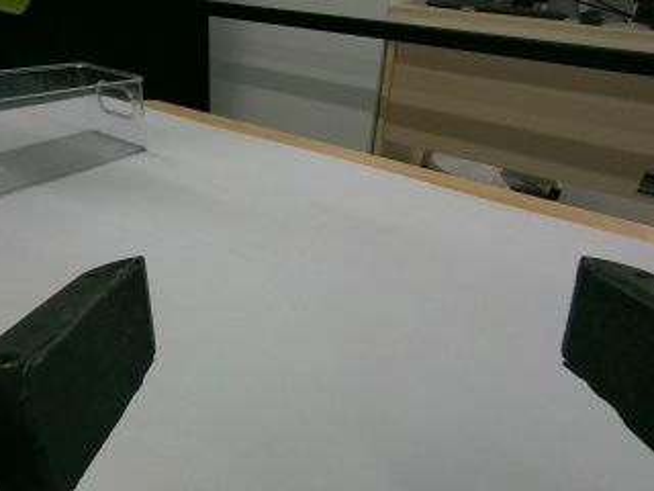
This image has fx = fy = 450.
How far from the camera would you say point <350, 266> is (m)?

0.302 meters

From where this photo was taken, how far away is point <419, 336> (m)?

0.246 meters

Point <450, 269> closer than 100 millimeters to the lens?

No

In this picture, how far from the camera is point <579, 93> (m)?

1.216 meters

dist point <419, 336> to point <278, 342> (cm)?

7.8 centimeters

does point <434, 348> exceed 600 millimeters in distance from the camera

No

